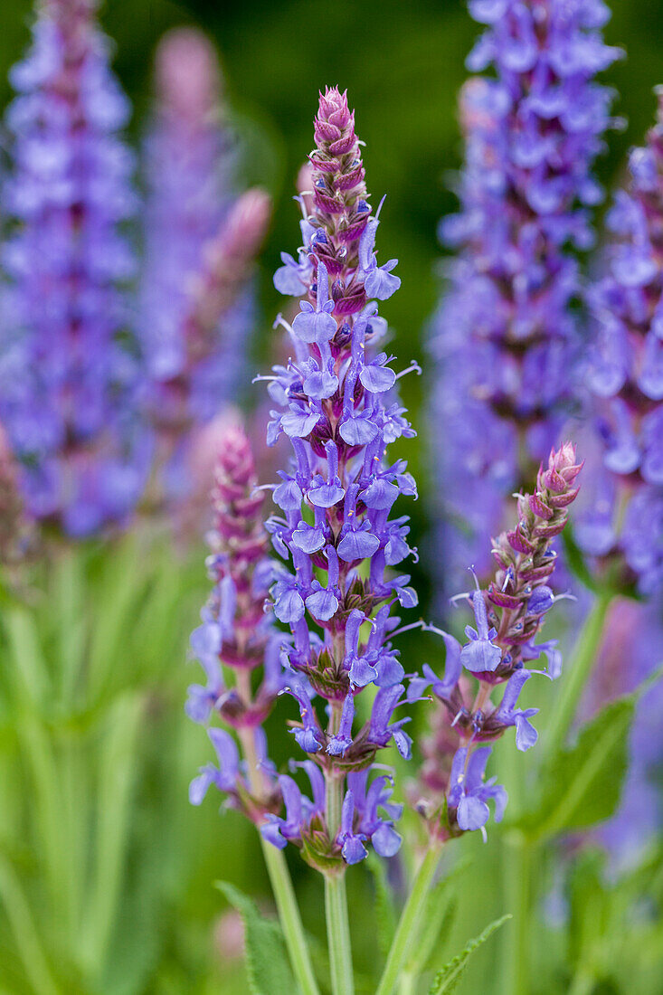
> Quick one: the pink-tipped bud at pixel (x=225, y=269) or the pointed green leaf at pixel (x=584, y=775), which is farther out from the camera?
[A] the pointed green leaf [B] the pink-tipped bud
B
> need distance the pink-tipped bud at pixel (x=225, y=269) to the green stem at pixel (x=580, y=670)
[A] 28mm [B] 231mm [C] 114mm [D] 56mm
C
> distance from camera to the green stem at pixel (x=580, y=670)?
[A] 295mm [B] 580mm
A
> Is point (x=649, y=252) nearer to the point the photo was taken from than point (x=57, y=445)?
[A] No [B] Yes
B
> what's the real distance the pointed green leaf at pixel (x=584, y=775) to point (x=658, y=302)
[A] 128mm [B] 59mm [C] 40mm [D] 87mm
D
